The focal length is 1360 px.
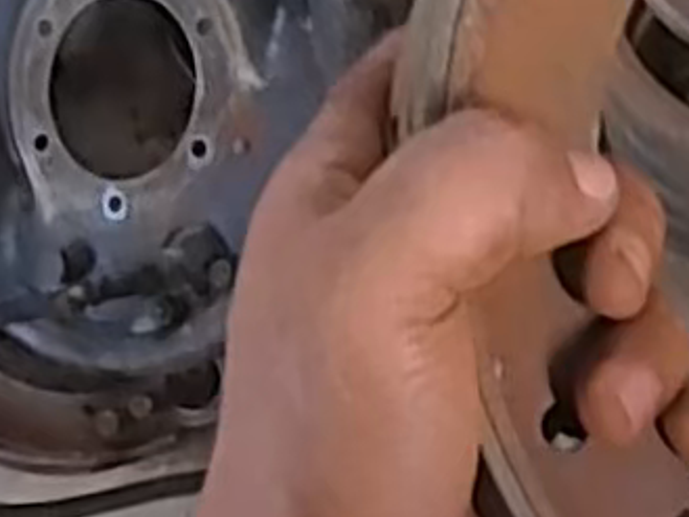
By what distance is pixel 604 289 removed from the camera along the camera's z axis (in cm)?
24.4

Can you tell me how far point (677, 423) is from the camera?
25.2 centimetres

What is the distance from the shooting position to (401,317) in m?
0.216

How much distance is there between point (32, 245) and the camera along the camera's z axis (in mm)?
713

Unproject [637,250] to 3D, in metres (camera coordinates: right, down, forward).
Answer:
(0.054, -0.002, 0.249)

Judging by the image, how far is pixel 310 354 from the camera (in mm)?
220

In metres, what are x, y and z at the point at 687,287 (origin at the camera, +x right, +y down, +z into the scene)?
(0.168, 0.015, 0.656)

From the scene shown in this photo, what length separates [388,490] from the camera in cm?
22.5

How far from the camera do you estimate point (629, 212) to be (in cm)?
24.9

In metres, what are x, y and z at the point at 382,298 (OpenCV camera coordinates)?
(0.006, 0.006, 0.215)

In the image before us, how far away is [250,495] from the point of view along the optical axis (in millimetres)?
236

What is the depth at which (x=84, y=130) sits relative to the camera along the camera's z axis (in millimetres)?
710
